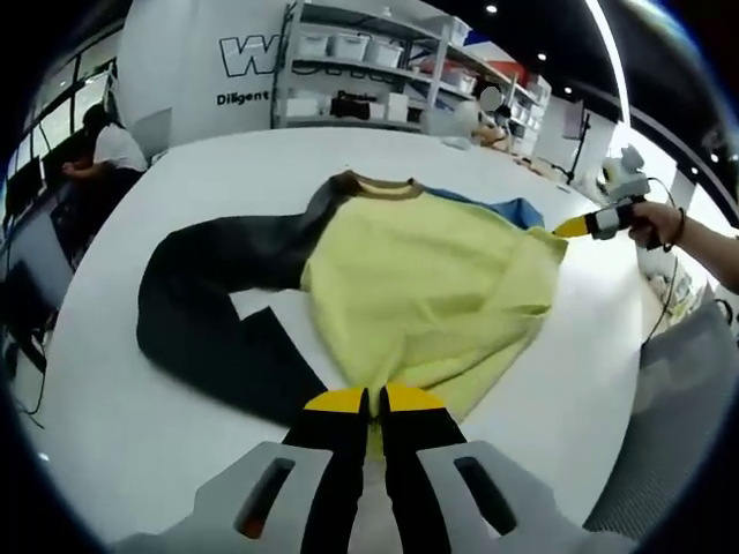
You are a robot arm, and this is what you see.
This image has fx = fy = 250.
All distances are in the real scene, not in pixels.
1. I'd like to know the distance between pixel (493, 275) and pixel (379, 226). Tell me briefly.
Straight line: 5.2 inches.
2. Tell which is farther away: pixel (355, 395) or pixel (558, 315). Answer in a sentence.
Pixel (558, 315) is the farther one.
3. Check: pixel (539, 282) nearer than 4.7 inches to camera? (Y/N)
N.
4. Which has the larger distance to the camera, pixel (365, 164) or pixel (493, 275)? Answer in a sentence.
Pixel (365, 164) is more distant.
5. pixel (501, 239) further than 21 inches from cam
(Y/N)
N.
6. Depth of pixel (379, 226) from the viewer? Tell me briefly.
Depth: 10.3 inches.
